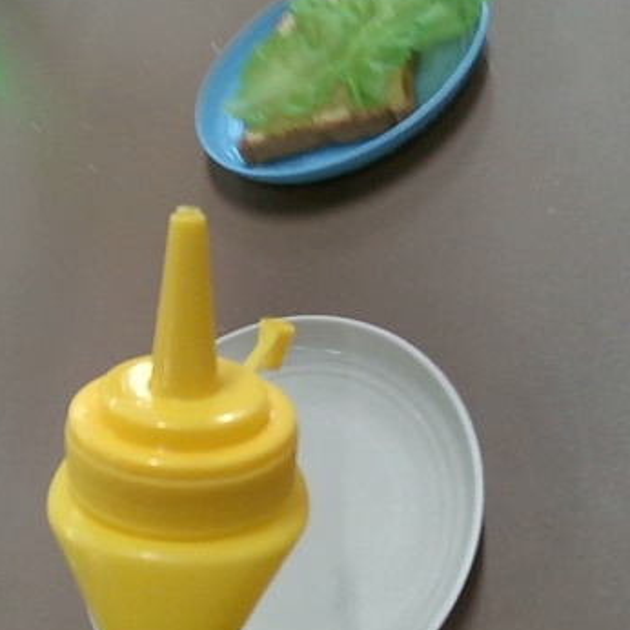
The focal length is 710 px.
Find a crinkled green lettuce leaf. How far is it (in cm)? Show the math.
Location: (352, 39)
Endpoints: (241, 73), (480, 10)
Size in the image = sqrt((480 - 241)^2 + (73 - 10)^2) = 247 px
True size ≈ 14.9 cm
Distance = focal length * true size / size in the image = 710 * 14.9 / 247 = 42.8 cm
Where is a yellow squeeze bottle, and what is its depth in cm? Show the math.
Location: (177, 505)
Endpoints: (57, 471), (279, 562)
Size in the image = sqrt((279 - 57)^2 + (562 - 471)^2) = 240 px
True size ≈ 4.2 cm
Distance = focal length * true size / size in the image = 710 * 4.2 / 240 = 12.4 cm
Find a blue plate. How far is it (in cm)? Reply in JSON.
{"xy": [445, 68], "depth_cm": 41.2}
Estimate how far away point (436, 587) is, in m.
0.276
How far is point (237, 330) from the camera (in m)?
0.377
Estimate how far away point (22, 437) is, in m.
0.457
